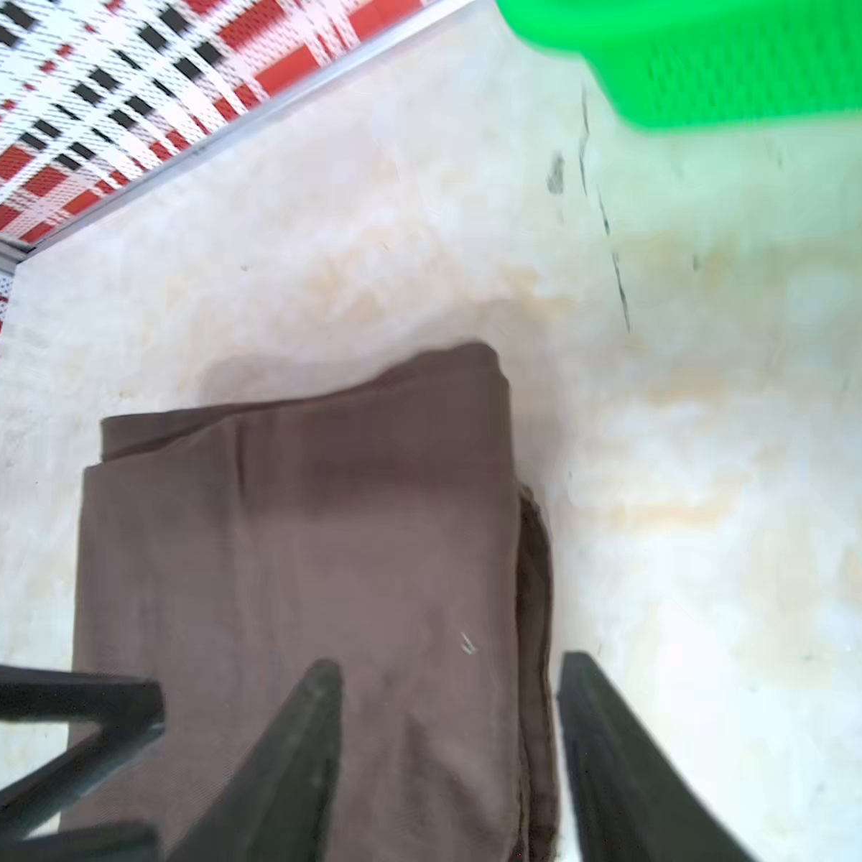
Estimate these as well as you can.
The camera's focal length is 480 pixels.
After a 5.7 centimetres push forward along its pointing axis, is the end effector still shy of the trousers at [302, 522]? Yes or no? Yes
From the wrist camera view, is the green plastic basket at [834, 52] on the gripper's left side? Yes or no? No
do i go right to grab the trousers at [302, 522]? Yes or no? No
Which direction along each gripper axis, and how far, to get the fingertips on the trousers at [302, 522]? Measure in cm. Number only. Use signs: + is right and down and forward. (-7.3, 6.4, 13.8)
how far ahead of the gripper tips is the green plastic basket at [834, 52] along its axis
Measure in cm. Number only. 15.0
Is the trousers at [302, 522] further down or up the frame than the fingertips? Up
